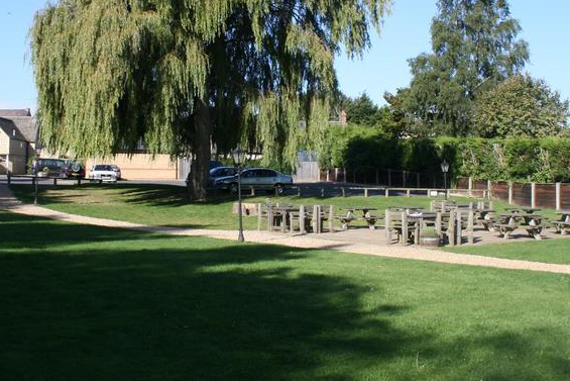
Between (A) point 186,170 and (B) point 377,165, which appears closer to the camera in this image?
(B) point 377,165

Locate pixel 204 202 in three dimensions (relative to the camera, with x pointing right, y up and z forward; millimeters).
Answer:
(-3387, -494, 34213)

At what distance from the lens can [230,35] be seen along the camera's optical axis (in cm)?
3273

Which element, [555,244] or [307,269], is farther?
[555,244]

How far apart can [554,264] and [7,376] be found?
40.7 ft

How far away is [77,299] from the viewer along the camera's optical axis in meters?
10.3

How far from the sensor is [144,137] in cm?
3176

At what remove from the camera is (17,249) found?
51.3 ft

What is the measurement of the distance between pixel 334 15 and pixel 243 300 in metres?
23.0

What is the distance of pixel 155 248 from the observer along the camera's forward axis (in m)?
17.0

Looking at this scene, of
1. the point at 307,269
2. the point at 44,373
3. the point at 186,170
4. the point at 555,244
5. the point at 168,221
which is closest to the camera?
the point at 44,373

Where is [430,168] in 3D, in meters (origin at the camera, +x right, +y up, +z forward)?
(8.29, 1.29, 46.79)

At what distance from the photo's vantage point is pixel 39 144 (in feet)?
109

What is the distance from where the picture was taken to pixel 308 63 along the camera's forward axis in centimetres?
3184

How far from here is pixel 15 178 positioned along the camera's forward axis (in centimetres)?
6179

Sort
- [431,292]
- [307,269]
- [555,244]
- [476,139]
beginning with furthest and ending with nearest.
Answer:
[476,139] > [555,244] > [307,269] > [431,292]

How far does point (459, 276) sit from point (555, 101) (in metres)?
56.8

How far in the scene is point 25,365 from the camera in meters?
7.34

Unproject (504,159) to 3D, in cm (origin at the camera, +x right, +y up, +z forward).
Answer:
(1116, 161, 4167)

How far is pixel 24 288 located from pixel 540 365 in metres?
6.63

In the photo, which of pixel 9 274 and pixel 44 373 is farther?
pixel 9 274

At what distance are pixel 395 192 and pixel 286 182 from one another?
5.77 metres

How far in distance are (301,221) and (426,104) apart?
43069mm
